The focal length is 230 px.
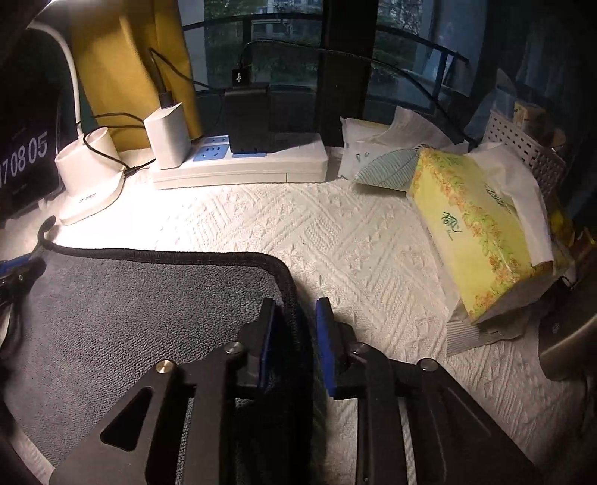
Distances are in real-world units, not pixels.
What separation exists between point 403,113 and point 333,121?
15.5cm

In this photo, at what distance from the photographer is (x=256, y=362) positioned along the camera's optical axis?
73 millimetres

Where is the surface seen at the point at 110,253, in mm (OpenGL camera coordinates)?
(-153, -8, -145)

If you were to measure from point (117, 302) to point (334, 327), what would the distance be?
14.5 cm

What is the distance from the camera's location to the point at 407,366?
2.75 inches

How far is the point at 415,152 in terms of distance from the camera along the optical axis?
7.38 inches

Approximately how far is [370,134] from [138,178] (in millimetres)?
278

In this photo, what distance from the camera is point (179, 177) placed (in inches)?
8.14

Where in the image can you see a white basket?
(522, 149)

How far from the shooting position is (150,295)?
0.129 m

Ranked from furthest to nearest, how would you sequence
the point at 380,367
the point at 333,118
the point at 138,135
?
the point at 333,118
the point at 138,135
the point at 380,367

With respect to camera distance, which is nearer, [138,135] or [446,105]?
[138,135]

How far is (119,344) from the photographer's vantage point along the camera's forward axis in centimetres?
10.3

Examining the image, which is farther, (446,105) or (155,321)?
(446,105)

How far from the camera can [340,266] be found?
0.524 ft

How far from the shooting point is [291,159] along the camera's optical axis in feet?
0.693

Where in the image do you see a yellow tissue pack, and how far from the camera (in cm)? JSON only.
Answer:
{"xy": [478, 231], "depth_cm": 9.7}

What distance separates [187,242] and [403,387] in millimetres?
170

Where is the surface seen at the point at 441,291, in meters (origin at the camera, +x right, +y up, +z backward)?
(0.109, -0.036, -0.145)
